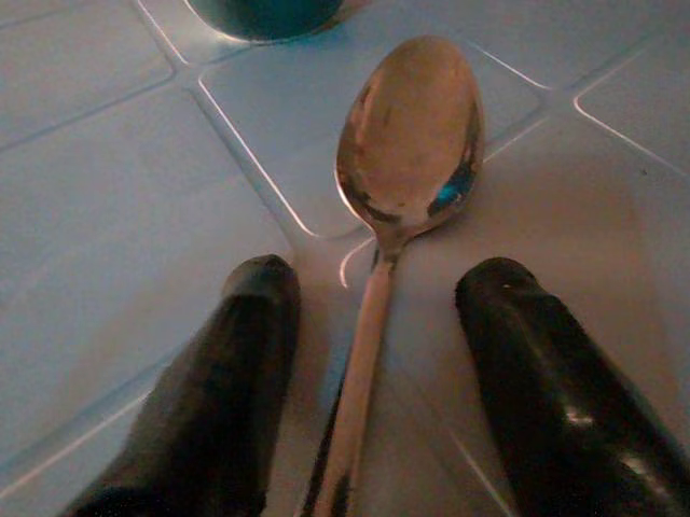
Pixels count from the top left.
Looking through the camera, the spot at column 400, row 231 is about 114 millimetres away.
The scene depth at the spot at column 466, row 163 is 117 millimetres.
The depth of the spot at column 647, row 347 is 95 millimetres.
The spot at column 300, row 205 lies at roughly 122 millimetres from the camera.
The image puts the spot at column 477, row 242 at a depth of 113 millimetres.
Behind the spot at column 284, row 324, at a greater camera distance, sits the spot at column 59, row 129, by 63 millimetres.
Measured point to point, the spot at column 284, row 324 and the spot at column 466, row 163 are 68 millimetres apart.
